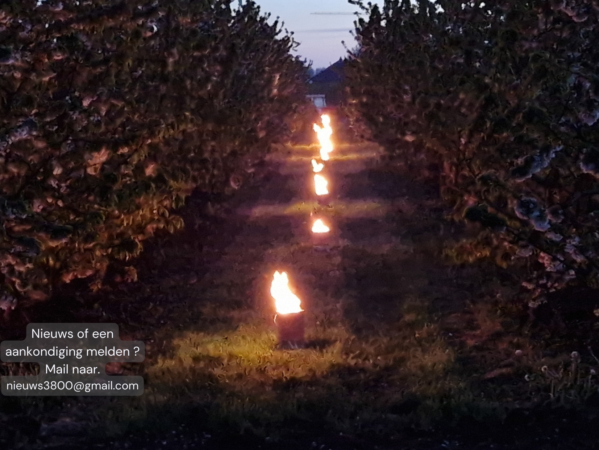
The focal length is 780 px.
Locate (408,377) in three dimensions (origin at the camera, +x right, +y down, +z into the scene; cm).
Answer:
(93, 130, 659)

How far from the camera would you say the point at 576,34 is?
766 cm

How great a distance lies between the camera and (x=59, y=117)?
7170 mm

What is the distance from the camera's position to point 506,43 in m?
7.86

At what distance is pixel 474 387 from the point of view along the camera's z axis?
6226 mm

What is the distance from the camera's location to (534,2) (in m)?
7.78

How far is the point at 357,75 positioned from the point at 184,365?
63.3 ft

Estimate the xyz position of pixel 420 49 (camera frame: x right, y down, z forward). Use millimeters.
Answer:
(2217, -3219, 14188)

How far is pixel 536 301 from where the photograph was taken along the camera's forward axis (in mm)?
7143

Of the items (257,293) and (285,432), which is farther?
(257,293)

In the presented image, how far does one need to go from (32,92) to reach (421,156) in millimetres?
10840

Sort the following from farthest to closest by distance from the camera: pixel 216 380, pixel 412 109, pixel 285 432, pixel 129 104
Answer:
pixel 412 109 → pixel 129 104 → pixel 216 380 → pixel 285 432

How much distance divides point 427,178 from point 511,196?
40.7 feet

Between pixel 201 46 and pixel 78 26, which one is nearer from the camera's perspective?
pixel 78 26

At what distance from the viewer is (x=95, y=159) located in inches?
285

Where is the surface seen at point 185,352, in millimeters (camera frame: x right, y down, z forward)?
(-1093, 1221, 7485)

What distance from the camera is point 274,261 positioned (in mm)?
11717

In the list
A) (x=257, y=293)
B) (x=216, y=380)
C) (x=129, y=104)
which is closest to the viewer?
(x=216, y=380)

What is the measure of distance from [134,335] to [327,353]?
2264 millimetres

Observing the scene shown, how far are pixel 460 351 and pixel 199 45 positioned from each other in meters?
4.74

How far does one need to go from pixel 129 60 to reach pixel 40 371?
296cm

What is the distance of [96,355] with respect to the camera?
7.19m
